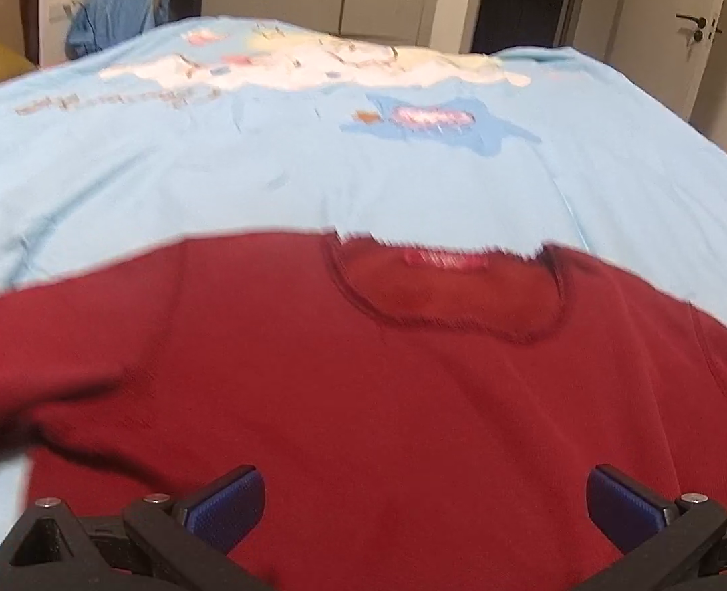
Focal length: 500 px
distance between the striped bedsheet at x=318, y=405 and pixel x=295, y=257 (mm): not in frame
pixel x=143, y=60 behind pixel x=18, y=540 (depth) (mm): 1004
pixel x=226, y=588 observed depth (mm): 63
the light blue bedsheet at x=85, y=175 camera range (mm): 470
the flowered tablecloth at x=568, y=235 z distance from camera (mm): not found
